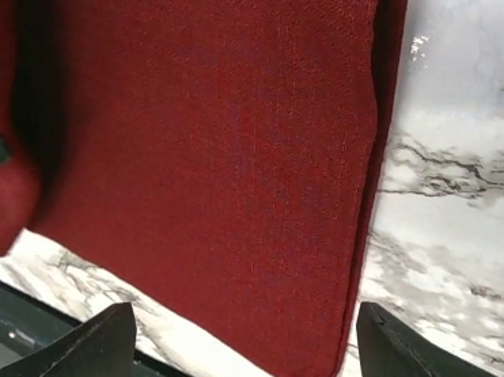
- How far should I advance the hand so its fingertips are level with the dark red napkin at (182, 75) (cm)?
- 11.5 cm
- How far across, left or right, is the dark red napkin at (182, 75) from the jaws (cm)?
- 2.8 cm left
